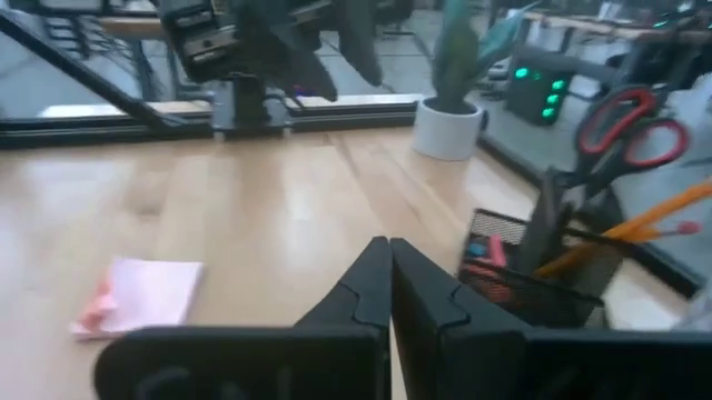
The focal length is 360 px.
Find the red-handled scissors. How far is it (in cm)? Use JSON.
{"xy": [606, 161], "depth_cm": 30.7}
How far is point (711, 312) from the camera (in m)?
0.198
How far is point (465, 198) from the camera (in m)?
0.470
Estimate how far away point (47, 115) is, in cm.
58.0
